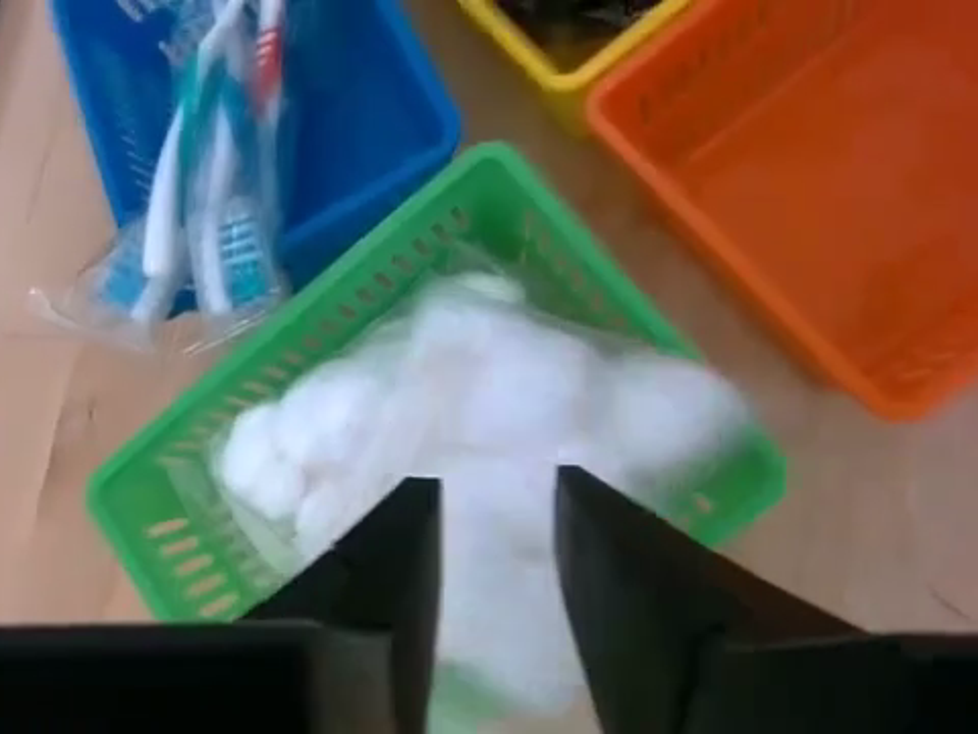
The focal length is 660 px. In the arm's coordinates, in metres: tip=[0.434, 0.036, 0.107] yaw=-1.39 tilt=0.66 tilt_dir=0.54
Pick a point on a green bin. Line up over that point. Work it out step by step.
Green bin: at (178, 529)
Going straight down, the gripper lands at: (530, 507)
Gap right in the image ≈ -0.108 m
Gap up in the image ≈ -0.003 m
Image right, in the arm's axes = (cos(yaw), sin(yaw)) = (cos(-1.39), sin(-1.39)) = (0.180, -0.984)
Image up, in the arm's axes = (-sin(yaw), cos(yaw)) = (0.984, 0.180)
Move = gap right × image right + gap up × image up = -0.108 × (0.180, -0.984) + (-0.003) × (0.984, 0.180) = (-0.022, 0.106) m
Target = tip + move = (0.434, 0.036) + (-0.022, 0.106) = (0.412, 0.142) m
Distance to move = √((-0.022)² + 0.106²) = 0.108 m
Lined up to begin with (within 0.02 m)? 0.108 ≥ 0.02, so no
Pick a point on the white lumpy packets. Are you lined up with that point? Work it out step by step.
White lumpy packets: at (469, 416)
Going straight down, the gripper lands at: (530, 507)
Gap right in the image ≈ -0.014 m
Gap up in the image ≈ 0.023 m
Image right, in the arm's axes = (cos(yaw), sin(yaw)) = (cos(-1.39), sin(-1.39)) = (0.180, -0.984)
Image up, in the arm's axes = (-sin(yaw), cos(yaw)) = (0.984, 0.180)
Move = gap right × image right + gap up × image up = -0.014 × (0.180, -0.984) + 0.023 × (0.984, 0.180) = (0.020, 0.018) m
Target = tip + move = (0.434, 0.036) + (0.020, 0.018) = (0.454, 0.054) m
Distance to move = √(0.020² + 0.018²) = 0.027 m
Lined up (within 0.02 m)? 0.027 ≥ 0.02, so no
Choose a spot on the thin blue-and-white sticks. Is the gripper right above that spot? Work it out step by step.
Thin blue-and-white sticks: at (194, 172)
Going straight down, the gripper lands at: (530, 507)
Gap right in the image ≈ -0.095 m
Gap up in the image ≈ 0.101 m
Image right, in the arm's axes = (cos(yaw), sin(yaw)) = (cos(-1.39), sin(-1.39)) = (0.180, -0.984)
Image up, in the arm's axes = (-sin(yaw), cos(yaw)) = (0.984, 0.180)
Move = gap right × image right + gap up × image up = -0.095 × (0.180, -0.984) + 0.101 × (0.984, 0.180) = (0.082, 0.112) m
Target = tip + move = (0.434, 0.036) + (0.082, 0.112) = (0.516, 0.148) m
Distance to move = √(0.082² + 0.112²) = 0.139 m
Lined up (within 0.02 m)? 0.139 ≥ 0.02, so no
